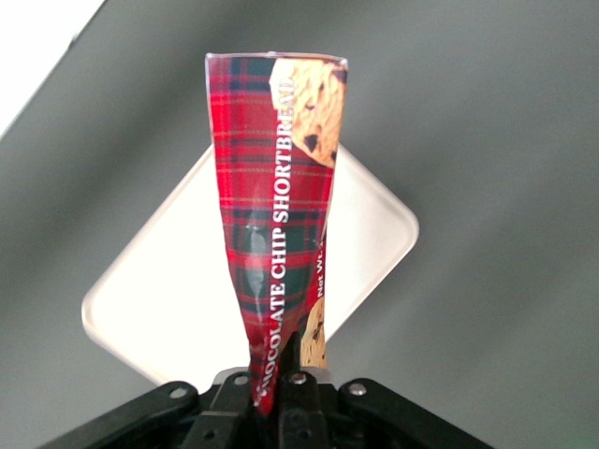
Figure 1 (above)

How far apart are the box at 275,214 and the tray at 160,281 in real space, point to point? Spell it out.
Forty-one centimetres.
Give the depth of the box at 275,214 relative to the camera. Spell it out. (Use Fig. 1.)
Ten centimetres.
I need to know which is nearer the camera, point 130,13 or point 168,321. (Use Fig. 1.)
Point 130,13.
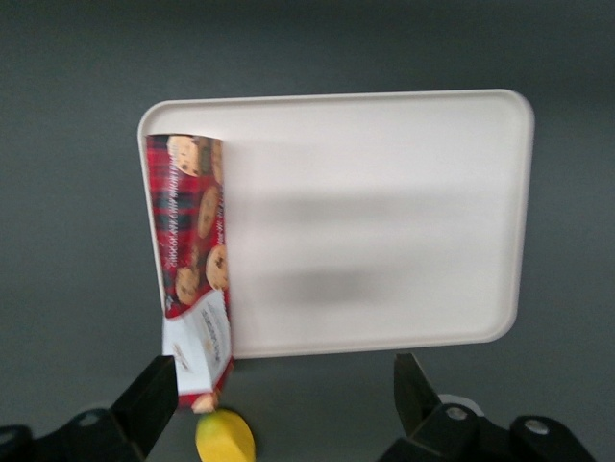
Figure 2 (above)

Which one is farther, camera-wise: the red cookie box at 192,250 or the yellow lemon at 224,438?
The yellow lemon.
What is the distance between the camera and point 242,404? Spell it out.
Forty-two centimetres.
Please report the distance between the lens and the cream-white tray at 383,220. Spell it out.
Thirty-eight centimetres.
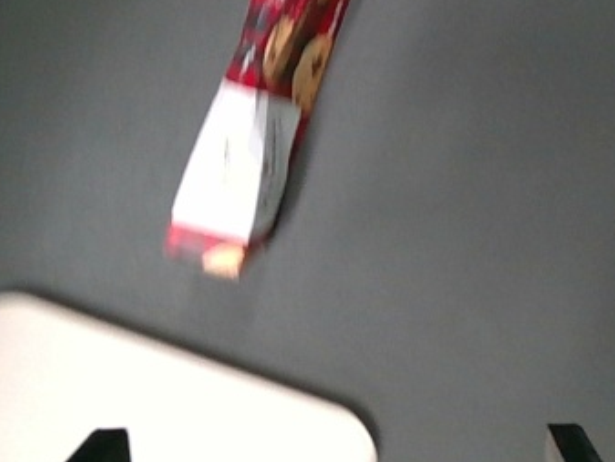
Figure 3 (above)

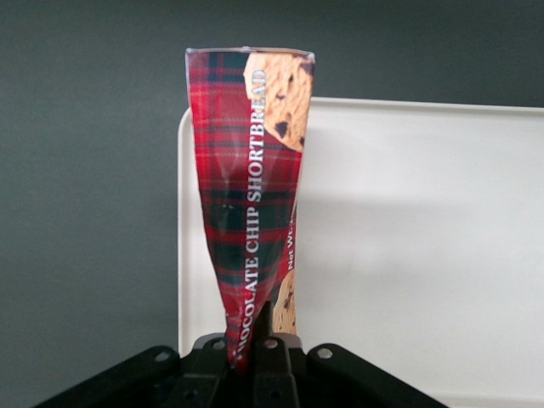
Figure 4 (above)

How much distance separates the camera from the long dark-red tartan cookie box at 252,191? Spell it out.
Ten centimetres.
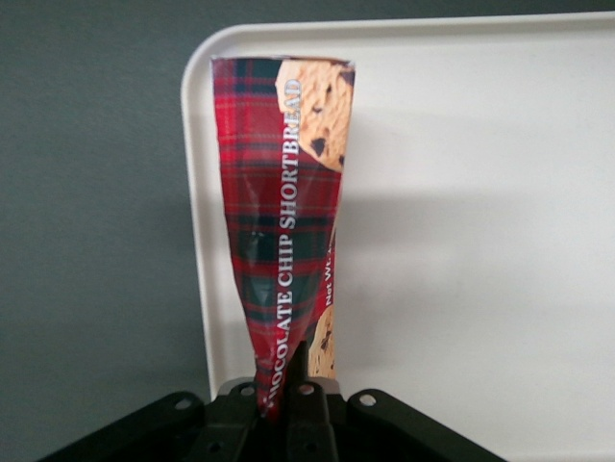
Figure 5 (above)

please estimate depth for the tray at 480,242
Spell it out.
Twenty-two centimetres.
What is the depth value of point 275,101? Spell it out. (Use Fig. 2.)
Thirty-five centimetres.
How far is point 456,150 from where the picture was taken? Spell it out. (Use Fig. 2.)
Thirty-seven centimetres.
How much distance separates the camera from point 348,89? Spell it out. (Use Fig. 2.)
Thirty-five centimetres.
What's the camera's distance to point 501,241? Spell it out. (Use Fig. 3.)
Forty-four centimetres.
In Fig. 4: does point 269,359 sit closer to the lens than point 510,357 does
Yes.
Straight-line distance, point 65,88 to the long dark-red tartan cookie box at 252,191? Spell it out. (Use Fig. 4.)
Twenty-seven centimetres.
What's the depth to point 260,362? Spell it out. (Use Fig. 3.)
Forty-six centimetres.
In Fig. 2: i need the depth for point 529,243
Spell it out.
Thirty-nine centimetres.
